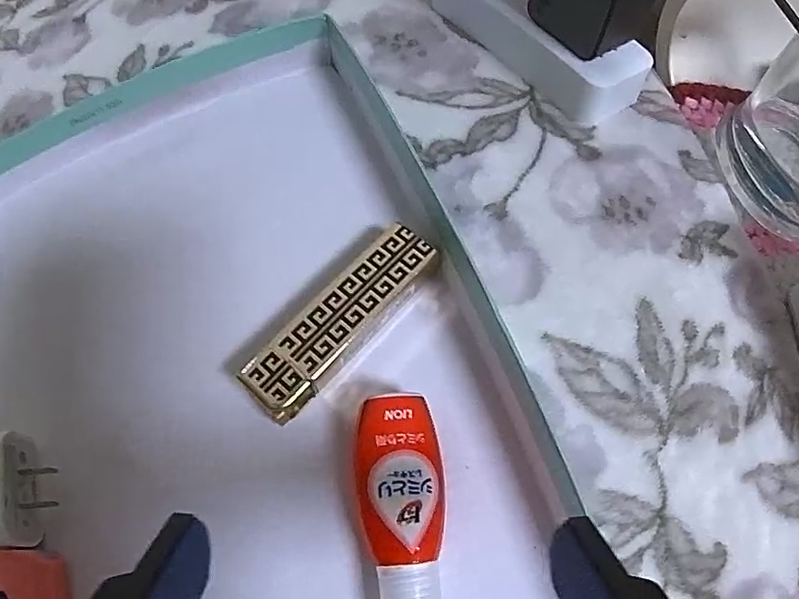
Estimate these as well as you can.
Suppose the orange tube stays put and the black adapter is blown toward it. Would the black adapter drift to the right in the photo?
no
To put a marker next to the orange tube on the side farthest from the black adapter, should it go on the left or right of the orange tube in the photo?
left
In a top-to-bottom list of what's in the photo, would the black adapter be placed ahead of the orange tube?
yes
